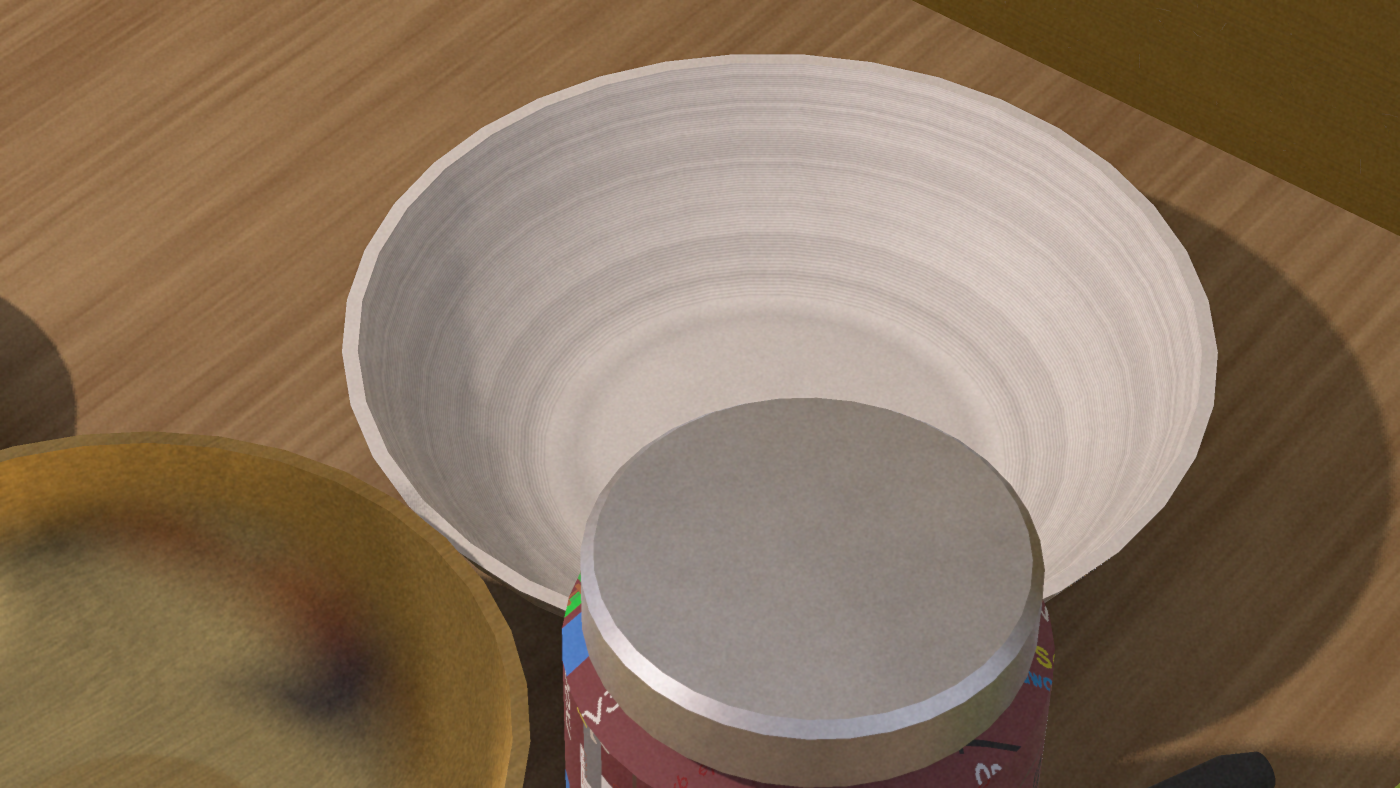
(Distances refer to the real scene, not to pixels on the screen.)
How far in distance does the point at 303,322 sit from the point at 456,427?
61 mm

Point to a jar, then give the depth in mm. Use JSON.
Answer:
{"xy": [807, 610], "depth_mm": 495}

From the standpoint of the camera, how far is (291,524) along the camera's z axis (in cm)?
60.8

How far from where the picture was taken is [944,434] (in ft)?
1.712

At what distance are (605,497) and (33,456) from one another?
0.466 feet

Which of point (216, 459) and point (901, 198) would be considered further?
point (901, 198)

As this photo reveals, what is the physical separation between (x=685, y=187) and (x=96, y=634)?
16.4 cm

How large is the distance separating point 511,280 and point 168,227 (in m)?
0.085

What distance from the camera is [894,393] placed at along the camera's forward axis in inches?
26.59

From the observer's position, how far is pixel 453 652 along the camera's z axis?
58.8 cm

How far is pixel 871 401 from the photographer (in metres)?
0.674

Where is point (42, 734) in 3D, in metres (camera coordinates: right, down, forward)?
(-0.121, 0.063, 0.607)

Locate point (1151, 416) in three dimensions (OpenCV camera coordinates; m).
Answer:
(0.087, 0.004, 0.640)

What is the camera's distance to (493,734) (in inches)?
22.52

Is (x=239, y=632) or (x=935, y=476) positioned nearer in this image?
(x=935, y=476)

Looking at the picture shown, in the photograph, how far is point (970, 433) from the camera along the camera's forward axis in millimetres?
667

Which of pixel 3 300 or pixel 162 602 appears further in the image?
pixel 3 300

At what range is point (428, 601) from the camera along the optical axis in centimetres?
59.4
